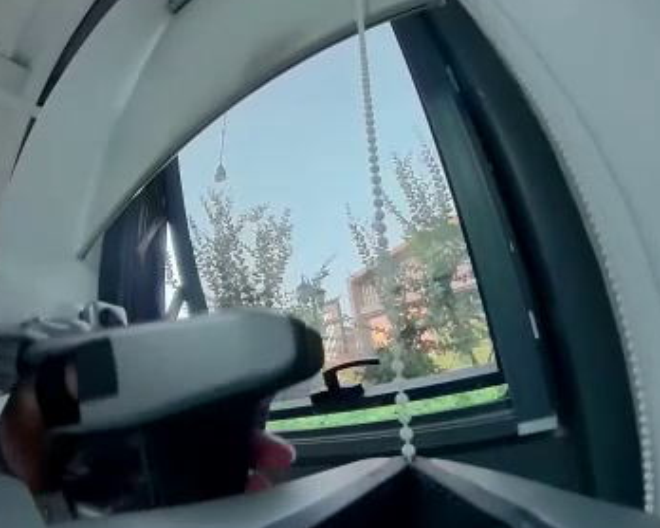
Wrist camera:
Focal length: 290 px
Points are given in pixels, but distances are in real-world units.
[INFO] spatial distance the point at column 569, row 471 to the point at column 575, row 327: 134mm
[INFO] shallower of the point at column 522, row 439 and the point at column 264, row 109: The point at column 522, row 439
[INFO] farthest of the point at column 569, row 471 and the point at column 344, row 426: The point at column 344, row 426
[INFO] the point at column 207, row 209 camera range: 729mm
